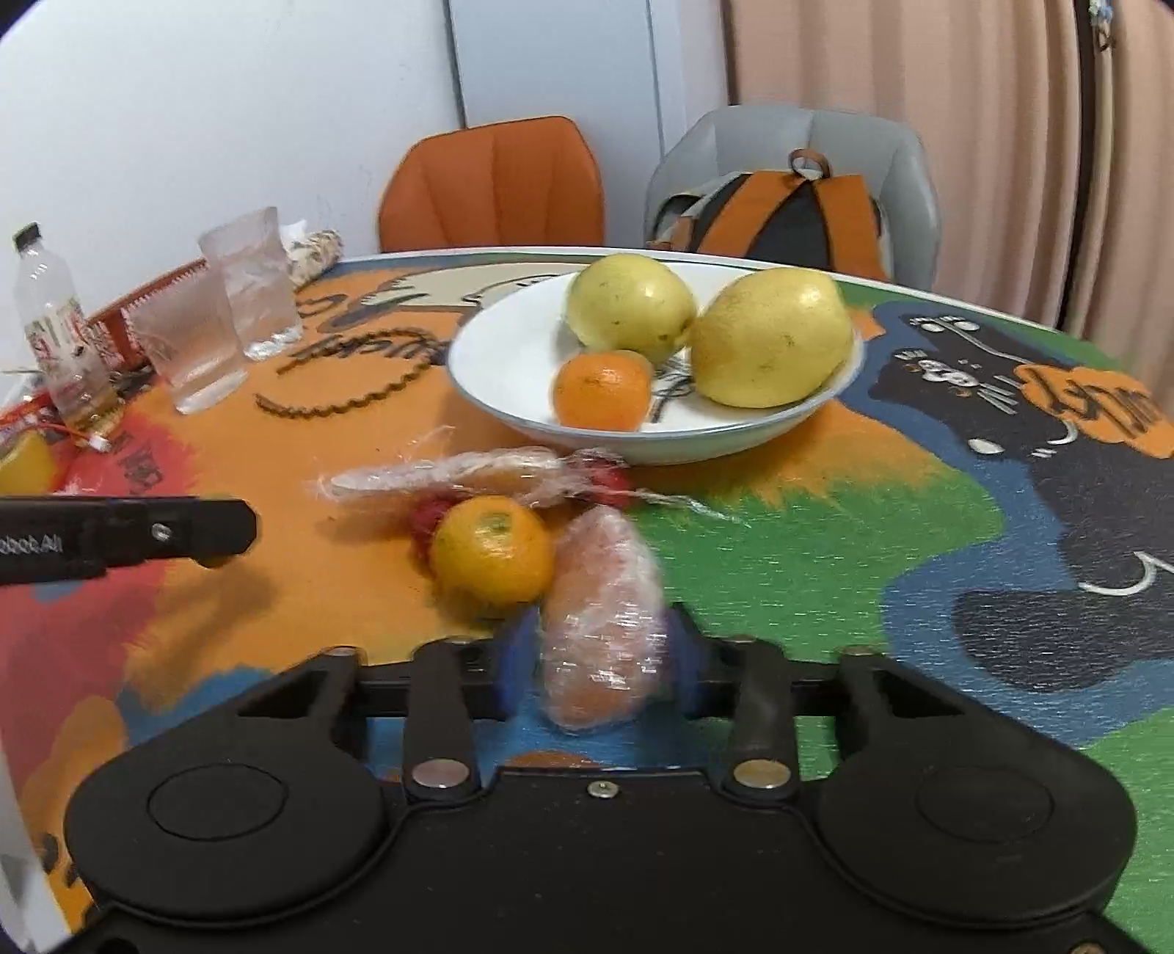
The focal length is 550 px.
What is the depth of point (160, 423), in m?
0.34
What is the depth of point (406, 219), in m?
1.00
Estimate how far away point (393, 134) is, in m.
0.94
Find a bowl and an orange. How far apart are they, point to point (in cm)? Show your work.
Bowl: at (511, 349), depth ~ 29.6 cm
Orange: at (601, 389), depth ~ 22.0 cm
Offset in the image plane ~ 6.2 cm
Depth offset = 29.6 - 22.0 = 7.6 cm
Straight-line distance = sqrt(offset in the image plane**2 + depth offset**2) = sqrt(6.2**2 + 7.6**2) = 9.8 cm
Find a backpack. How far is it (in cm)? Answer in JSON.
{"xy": [792, 216], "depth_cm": 65.2}
